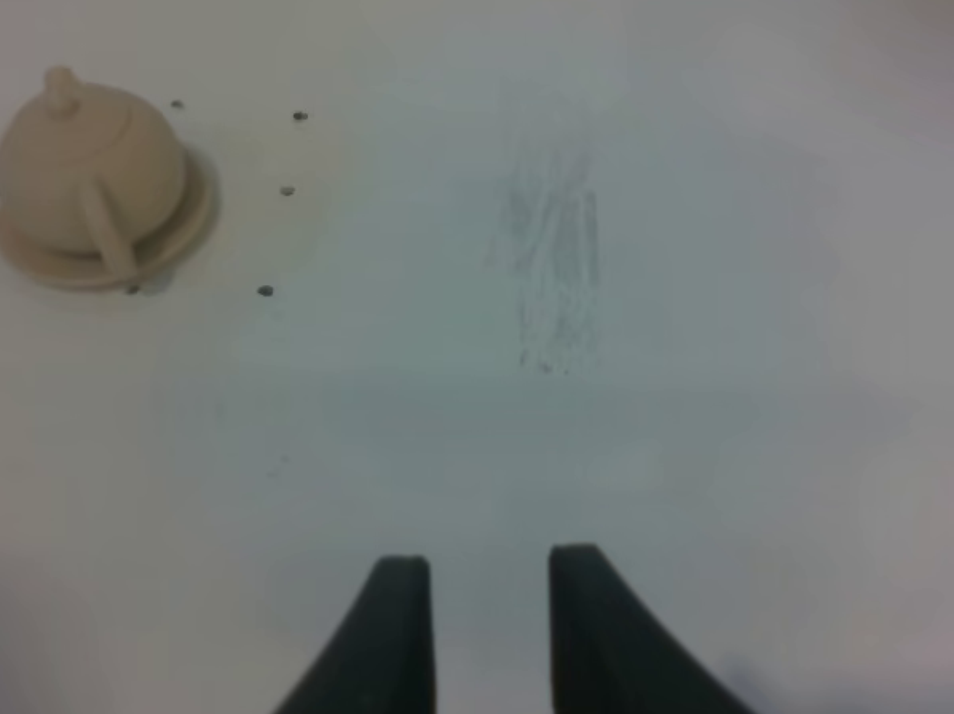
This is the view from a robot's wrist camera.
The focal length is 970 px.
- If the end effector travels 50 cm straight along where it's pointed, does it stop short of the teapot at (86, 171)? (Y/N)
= N
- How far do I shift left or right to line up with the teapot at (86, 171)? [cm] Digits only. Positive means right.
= -15.6
